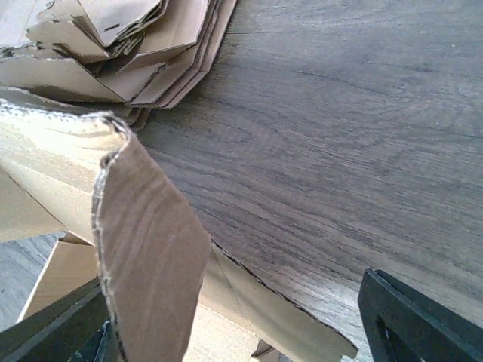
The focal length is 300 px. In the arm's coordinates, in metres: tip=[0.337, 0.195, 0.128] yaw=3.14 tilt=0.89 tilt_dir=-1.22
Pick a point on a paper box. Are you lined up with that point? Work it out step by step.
Paper box: pixel (133, 213)
Spot straight below the gripper: (244, 287)
Error right in the picture ≈ -0.001 m
Error up in the picture ≈ 0.011 m
Picture right, in the arm's axes = (cos(yaw), sin(yaw)) = (cos(3.14), sin(3.14)) = (-1.000, 0.002)
Picture up, in the arm's axes = (-sin(yaw), cos(yaw)) = (-0.002, -1.000)
Move = error right × picture right + error up × picture up = -0.001 × (-1.000, 0.002) + 0.011 × (-0.002, -1.000) = (0.001, -0.011) m
Goal = tip + move = (0.337, 0.195) + (0.001, -0.011) = (0.338, 0.184) m
Length of the move = √(0.001² + (-0.011)²) = 0.011 m
Lined up (within 0.02 m)? 0.011 < 0.02, so yes
